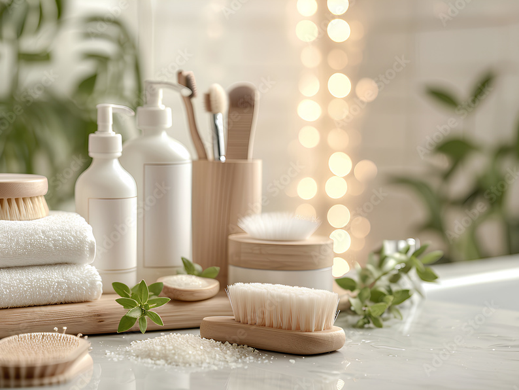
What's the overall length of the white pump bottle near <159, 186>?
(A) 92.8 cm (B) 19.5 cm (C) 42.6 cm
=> B
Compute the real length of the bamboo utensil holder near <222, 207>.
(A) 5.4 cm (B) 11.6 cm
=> B
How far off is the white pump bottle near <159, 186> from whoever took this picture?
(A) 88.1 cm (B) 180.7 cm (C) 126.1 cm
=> A
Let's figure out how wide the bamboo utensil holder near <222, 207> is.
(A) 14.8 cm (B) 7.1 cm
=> B
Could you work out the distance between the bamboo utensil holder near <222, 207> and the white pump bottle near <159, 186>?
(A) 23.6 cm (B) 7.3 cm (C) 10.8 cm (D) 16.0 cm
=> B
